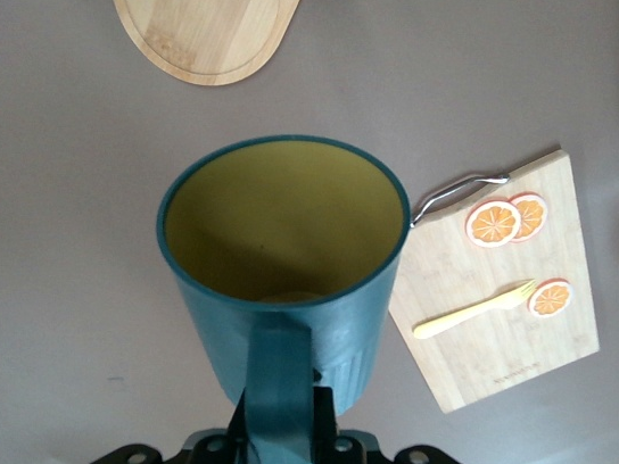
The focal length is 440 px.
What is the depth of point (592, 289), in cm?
57.3
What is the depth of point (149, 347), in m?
0.538
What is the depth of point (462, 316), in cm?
54.9
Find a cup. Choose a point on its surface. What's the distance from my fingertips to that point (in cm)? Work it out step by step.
Where the fingertips would meet: pixel (287, 428), depth ≈ 16.4 cm
Cup: pixel (282, 229), depth ≈ 19.1 cm
Forward = object depth − fingertip depth = 19.1 − 16.4 = 2.7 cm
Right of the fingertips ≈ -0.4 cm
Down from the fingertips ≈ -7.6 cm
Straight-line distance = √(forward² + right² + down²) = √(2.7² + (-0.4)² + (-7.6)²) = 8.1 cm
